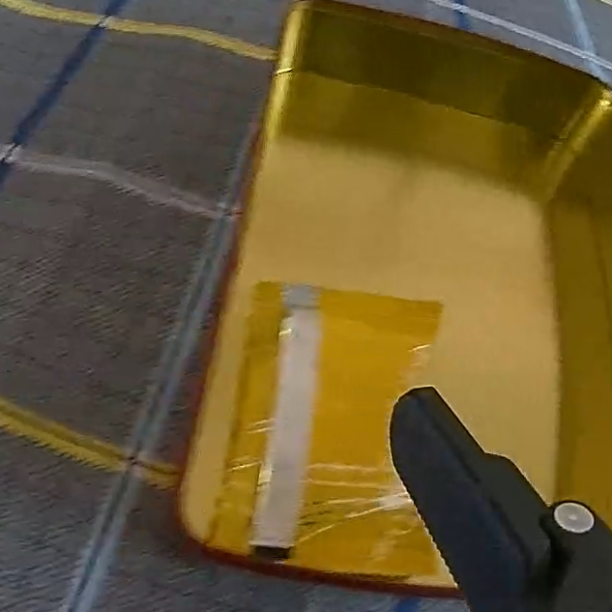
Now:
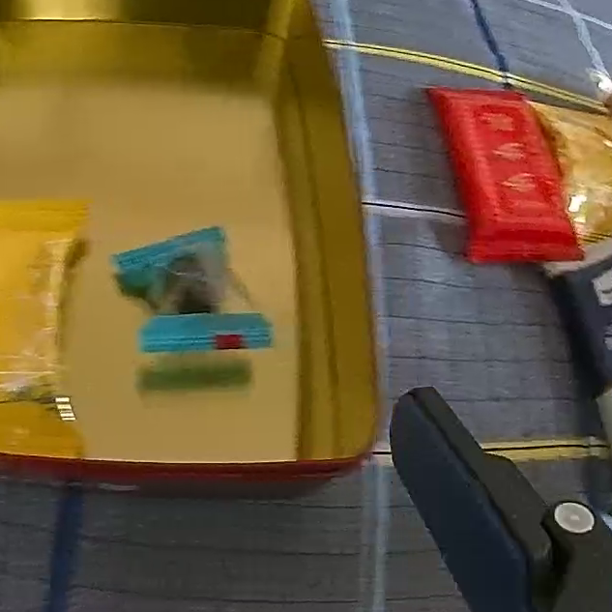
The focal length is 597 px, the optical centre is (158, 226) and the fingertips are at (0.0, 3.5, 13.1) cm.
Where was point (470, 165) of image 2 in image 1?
out of view
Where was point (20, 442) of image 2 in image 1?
[382, 558]
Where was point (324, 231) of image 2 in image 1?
out of view
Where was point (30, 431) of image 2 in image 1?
[393, 548]
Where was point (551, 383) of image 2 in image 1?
out of view
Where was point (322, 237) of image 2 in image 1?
out of view
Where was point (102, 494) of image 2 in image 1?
[434, 603]
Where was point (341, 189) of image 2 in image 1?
out of view
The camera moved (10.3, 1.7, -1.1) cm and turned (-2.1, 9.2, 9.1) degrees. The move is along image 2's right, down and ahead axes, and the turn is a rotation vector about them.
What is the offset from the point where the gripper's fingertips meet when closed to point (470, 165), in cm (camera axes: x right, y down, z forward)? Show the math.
Match in image 1: out of view, so can't triangulate
Estimated depth ≈ 25.6 cm
Right of the camera ≈ 14.9 cm
Down from the camera ≈ -2.9 cm
From the fingertips = (right, down, depth) − fingertips = (14.9, -2.9, 25.6) − (0.0, 3.5, 13.1) = (14.9, -6.4, 12.5) cm
Would closing now pinch that exact spot? no
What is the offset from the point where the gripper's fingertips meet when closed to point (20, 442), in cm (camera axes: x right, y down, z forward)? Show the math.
Match in image 1: (382, 558)
Lens distortion: too large to triangulate
Estimated depth ≈ 17.8 cm
Right of the camera ≈ -4.4 cm
Down from the camera ≈ 6.9 cm
From the fingertips = (right, down, depth) − fingertips = (-4.4, 6.9, 17.8) − (0.0, 3.5, 13.1) = (-4.4, 3.4, 4.7) cm
Would closing now pinch that exact spot? no
